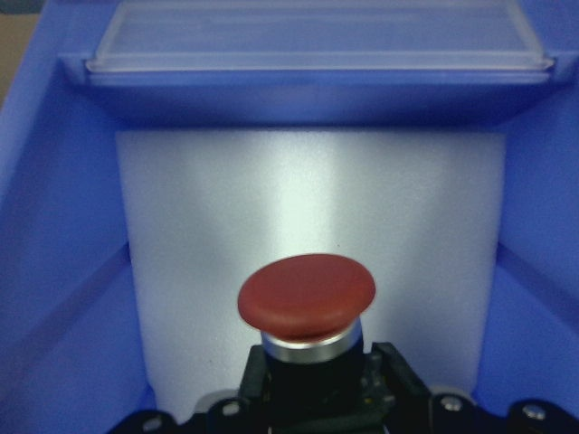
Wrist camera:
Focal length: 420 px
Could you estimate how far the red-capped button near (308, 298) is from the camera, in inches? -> 5.0in
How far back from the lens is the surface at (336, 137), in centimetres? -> 18.6cm
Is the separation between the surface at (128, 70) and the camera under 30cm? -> yes
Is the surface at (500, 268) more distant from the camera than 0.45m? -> no
